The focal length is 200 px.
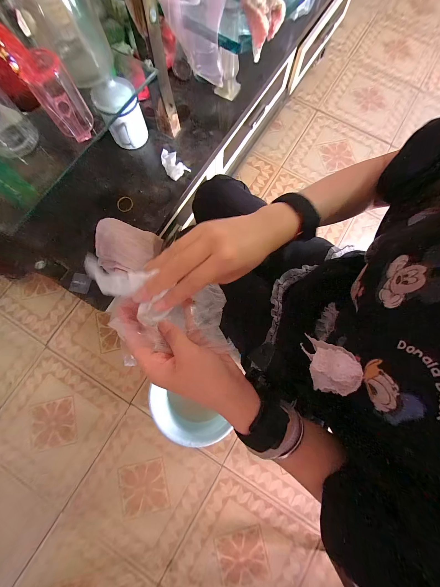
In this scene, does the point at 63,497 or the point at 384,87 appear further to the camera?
the point at 384,87

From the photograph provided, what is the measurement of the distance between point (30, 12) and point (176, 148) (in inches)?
12.99

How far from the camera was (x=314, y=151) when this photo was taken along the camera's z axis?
1.046m

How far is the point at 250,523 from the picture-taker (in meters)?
0.725

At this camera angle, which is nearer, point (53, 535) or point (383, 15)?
point (53, 535)

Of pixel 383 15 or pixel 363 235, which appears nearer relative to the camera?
pixel 363 235

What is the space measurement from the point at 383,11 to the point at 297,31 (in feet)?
4.170

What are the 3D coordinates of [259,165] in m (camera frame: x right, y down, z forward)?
(0.197, -0.639, 1.016)

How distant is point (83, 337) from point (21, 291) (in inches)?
15.00

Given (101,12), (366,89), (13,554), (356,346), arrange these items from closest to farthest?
(356,346)
(101,12)
(13,554)
(366,89)

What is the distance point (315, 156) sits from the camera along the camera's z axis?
1.034 metres

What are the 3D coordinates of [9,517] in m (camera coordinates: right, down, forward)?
(-0.759, 0.805, 0.732)

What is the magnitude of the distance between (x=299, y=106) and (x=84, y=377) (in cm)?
168.5

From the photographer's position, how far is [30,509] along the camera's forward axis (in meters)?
0.742

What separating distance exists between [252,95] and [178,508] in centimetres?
145.4

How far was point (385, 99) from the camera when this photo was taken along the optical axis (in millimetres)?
1145

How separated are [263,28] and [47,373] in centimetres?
125.6

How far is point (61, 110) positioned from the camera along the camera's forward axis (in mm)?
354

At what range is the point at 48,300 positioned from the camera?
0.873 metres

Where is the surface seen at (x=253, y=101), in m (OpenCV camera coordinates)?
(0.114, -0.664, 0.702)

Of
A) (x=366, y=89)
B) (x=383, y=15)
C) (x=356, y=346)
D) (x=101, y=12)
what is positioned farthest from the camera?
(x=383, y=15)

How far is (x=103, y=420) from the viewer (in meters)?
0.773

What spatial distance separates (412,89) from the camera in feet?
3.878
